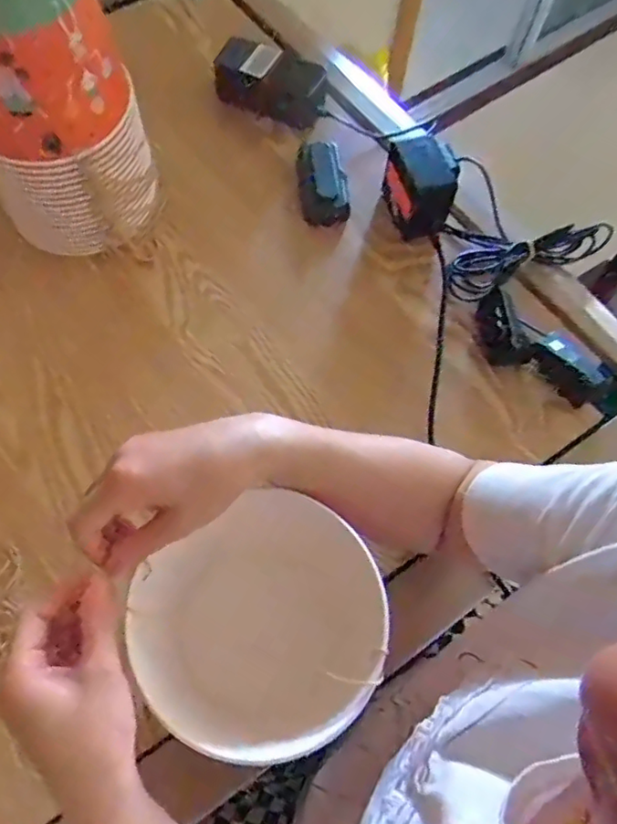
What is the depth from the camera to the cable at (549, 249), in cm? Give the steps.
Edges: (445, 231), (614, 229)
Physical span parallel to the image plane ≈ 17.5 cm
Span in the image = sqrt((614 - 445)^2 + (231 - 229)^2) = 169 px
Focal length ≈ 590 px
Distance = focal length * physical span / span in the image = 590 * 17.5 / 169 = 61.1 cm
